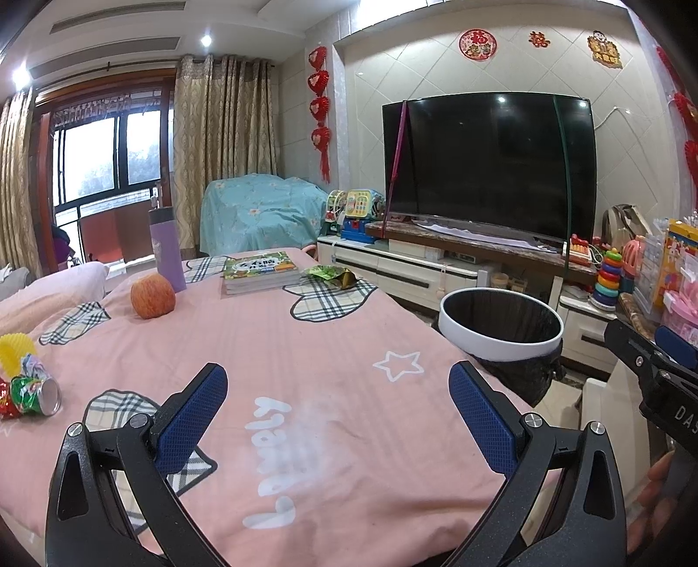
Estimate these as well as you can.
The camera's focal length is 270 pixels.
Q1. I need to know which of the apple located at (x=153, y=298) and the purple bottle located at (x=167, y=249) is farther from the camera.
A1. It would be the purple bottle.

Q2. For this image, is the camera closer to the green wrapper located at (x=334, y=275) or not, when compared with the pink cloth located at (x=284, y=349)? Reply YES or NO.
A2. NO

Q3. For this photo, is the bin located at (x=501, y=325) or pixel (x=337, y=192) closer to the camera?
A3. Should be the bin located at (x=501, y=325).

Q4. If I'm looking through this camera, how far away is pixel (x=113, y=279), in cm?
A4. Approximately 249.9 centimetres.

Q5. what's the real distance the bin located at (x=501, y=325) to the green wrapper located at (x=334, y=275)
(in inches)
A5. It comes to 13.3 inches.

